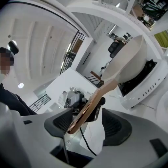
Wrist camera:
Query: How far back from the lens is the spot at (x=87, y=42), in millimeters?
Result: Estimated at 2510 millimeters.
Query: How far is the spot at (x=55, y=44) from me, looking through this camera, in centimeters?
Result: The spot at (x=55, y=44) sits about 403.6 centimeters away.
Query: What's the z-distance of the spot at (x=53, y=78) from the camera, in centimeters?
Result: I'd say 621.3 centimeters.
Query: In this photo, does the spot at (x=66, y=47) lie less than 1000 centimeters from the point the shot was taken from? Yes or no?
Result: Yes.
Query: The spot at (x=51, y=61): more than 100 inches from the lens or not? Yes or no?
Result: Yes.
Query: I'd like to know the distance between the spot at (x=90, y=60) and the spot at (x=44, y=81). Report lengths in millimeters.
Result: My estimate is 5768 millimeters.
